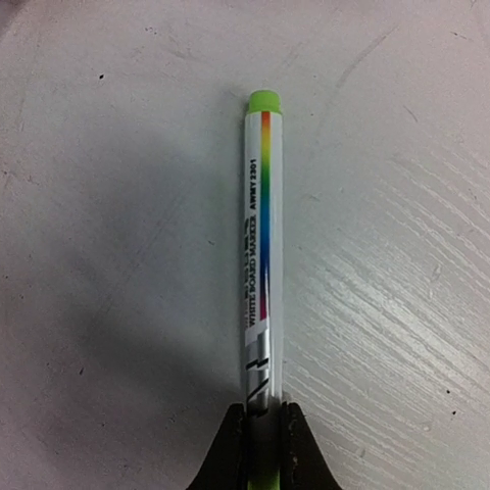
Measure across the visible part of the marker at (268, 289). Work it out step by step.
Real size ≈ 1.1 cm
Opposite edges: (244, 289), (282, 289)
Size in the image = 282 − 244 = 38 px
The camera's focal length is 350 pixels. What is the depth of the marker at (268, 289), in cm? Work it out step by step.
Distance = focal length × real size ÷ size in the image = 350 × 1.1 ÷ 38 = 10.1 cm
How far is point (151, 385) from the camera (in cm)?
9.7
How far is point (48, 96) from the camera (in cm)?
10.6
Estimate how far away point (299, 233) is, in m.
0.101
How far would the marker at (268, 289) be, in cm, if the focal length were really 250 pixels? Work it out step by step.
Distance = focal length × real size ÷ size in the image = 250 × 1.1 ÷ 38 = 7.2 cm
